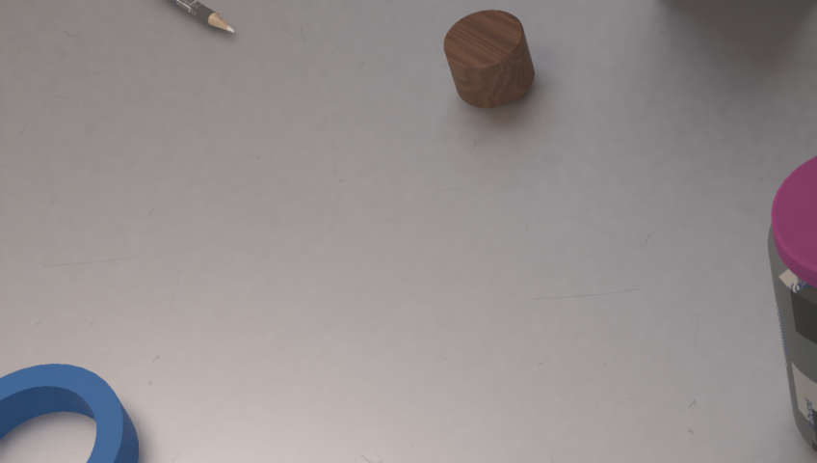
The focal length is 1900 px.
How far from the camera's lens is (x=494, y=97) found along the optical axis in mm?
1091

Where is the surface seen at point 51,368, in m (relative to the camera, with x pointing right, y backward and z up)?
(-0.191, -1.018, -0.073)

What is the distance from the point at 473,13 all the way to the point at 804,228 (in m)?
0.353

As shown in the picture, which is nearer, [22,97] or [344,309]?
[344,309]

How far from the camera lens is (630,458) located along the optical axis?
92.3 centimetres

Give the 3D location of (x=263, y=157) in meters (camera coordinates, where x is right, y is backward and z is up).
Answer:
(-0.085, -1.117, 0.043)

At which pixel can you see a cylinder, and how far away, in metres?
[488, 58], 1.075 metres

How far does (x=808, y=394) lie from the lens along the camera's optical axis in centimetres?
85.8

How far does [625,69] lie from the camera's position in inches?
43.00

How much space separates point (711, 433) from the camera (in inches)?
36.26

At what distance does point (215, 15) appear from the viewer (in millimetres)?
1196

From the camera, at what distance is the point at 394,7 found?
1.174m

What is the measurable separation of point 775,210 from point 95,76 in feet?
1.756

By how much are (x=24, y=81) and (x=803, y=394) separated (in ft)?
1.887

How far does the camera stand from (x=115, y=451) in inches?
38.22

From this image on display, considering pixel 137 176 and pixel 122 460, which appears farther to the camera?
pixel 137 176

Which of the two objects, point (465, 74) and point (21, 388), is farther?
point (465, 74)

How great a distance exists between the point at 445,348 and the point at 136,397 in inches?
6.71
